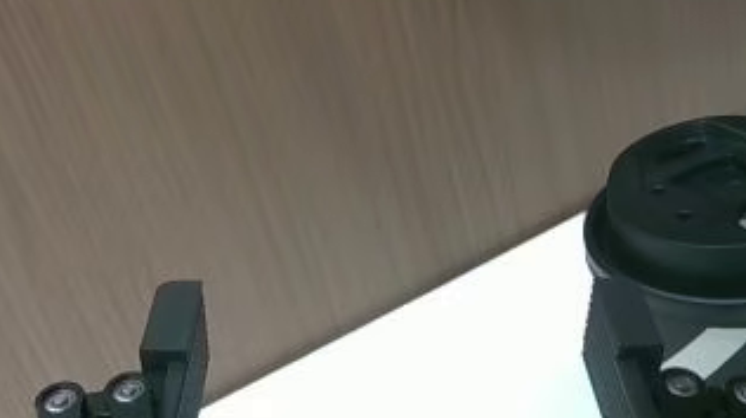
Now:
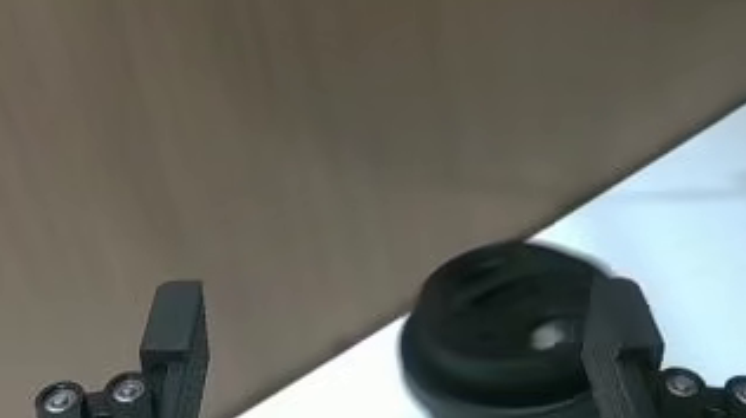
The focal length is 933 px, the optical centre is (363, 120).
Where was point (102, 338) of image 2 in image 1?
[275, 210]
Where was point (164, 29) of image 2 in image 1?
out of view
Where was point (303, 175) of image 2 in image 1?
[486, 48]
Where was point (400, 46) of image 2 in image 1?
out of view
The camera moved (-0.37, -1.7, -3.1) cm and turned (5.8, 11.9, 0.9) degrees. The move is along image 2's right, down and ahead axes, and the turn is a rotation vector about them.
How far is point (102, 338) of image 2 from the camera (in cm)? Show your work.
Same point in image 1: (275, 210)
Lens distortion: small
Corrected for the turn = (275, 210) rotated by (-5.8, -11.9, -0.9) degrees = (72, 316)
Shift in x = 72 - 102 = -30 px
Pixels from centre = 72 - 363 = -291 px
Depth = (focal length * move right - pixels from centre * move ahead) / shift = (933 * (-0.37) - (-291) * (-3.1)) / (-30) = (-345.21 - 902.1) / (-30) = -1247.31 / (-30) = 41.6 cm
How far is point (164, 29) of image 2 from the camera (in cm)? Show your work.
Same point in image 1: out of view, so can't triangulate
Depth by eye ~ 41.1 cm
